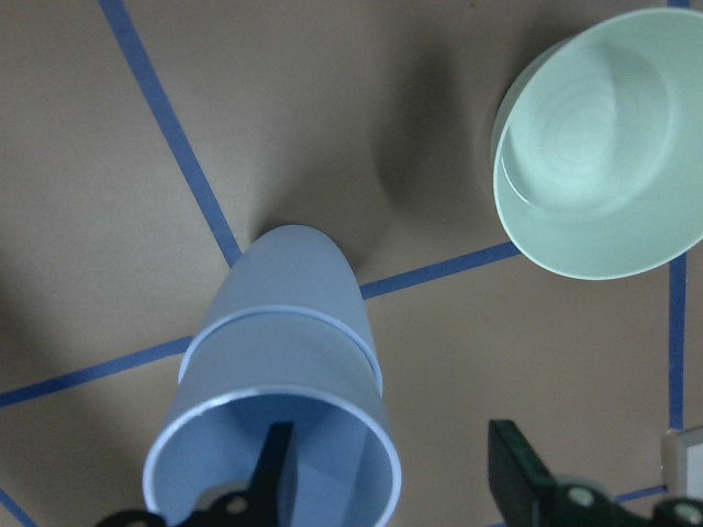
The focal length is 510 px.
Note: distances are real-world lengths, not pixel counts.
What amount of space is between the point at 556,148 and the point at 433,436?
0.206 meters

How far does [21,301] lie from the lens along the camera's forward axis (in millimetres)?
289

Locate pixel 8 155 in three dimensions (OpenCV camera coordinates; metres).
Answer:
(-0.170, -0.053, 0.251)

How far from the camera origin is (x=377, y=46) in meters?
0.235

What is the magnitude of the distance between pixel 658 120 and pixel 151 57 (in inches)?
9.68

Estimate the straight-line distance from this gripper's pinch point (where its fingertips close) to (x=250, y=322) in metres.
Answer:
0.063

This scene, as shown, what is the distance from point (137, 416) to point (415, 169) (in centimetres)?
23.7

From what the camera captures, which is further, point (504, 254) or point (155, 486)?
point (504, 254)

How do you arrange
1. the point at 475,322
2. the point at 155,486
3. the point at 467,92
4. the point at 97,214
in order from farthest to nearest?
1. the point at 475,322
2. the point at 97,214
3. the point at 467,92
4. the point at 155,486

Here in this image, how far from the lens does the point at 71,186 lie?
259 mm

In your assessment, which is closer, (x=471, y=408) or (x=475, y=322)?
(x=475, y=322)

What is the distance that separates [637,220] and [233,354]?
214mm

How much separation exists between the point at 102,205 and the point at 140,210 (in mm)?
19

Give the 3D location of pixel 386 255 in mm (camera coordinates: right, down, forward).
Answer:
(18, -5, 285)

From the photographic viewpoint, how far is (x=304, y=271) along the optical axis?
21.2 cm

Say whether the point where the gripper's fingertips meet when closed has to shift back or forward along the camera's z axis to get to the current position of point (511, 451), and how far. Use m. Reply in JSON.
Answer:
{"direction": "back", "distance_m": 0.027}

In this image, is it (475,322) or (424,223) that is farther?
(475,322)

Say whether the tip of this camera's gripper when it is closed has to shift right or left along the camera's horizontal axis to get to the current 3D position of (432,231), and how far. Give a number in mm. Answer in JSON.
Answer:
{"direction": "right", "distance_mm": 31}

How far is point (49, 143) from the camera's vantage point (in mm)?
249

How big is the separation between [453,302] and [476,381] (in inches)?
2.53

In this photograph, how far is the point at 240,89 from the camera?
241mm

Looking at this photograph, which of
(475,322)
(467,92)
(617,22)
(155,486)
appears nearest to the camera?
(155,486)

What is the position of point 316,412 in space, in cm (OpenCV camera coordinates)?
(-1.6, 6.4, 22.1)

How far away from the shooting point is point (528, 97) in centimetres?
24.7

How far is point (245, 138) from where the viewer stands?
0.827 ft

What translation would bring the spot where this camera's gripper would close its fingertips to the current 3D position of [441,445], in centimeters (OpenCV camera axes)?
(4.9, 6.9, 19.6)

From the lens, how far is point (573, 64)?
0.787ft
